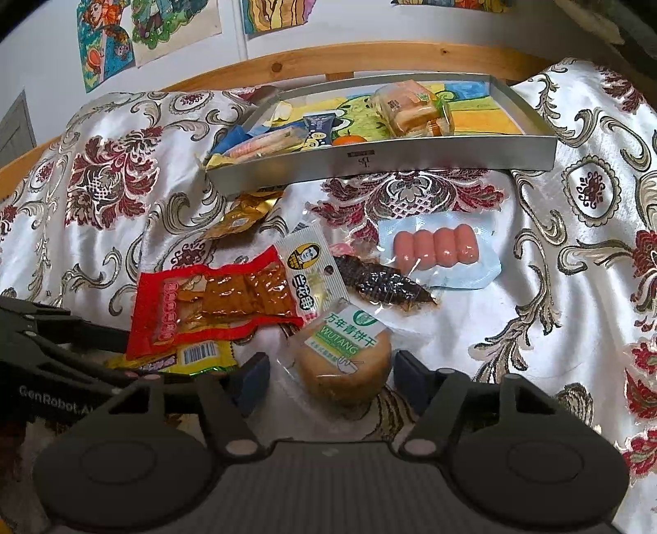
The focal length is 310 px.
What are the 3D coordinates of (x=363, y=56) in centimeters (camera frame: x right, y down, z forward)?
(5.1, -36.9, 38.8)

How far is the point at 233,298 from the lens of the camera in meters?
0.208

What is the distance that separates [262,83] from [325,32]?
0.156 metres

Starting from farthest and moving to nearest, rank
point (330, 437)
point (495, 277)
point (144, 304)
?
1. point (144, 304)
2. point (495, 277)
3. point (330, 437)

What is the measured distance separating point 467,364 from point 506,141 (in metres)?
0.184

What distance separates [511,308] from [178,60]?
752 millimetres

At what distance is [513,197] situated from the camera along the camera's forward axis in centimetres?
21.7

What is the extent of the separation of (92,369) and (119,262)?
0.651 feet

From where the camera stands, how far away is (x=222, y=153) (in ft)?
1.027

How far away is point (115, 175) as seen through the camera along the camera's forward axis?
0.288 m

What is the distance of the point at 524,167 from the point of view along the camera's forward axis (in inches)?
8.57

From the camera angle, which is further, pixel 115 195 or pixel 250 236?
pixel 115 195

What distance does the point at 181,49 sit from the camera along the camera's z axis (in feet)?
1.493

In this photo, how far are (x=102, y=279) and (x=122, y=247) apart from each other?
4.0 centimetres

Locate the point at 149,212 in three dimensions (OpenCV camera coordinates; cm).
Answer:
(-19.7, -7.9, 28.0)

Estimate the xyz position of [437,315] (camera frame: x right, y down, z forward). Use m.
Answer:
(0.065, 0.018, 0.179)

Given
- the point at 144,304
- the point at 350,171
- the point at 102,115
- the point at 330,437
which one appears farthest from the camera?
the point at 102,115

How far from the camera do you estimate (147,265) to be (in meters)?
0.242

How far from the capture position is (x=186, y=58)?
470 mm

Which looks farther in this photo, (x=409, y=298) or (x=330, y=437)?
(x=409, y=298)

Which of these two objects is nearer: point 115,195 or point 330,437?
point 330,437

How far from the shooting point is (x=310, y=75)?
42.5 centimetres

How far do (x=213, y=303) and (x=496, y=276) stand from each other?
198 millimetres
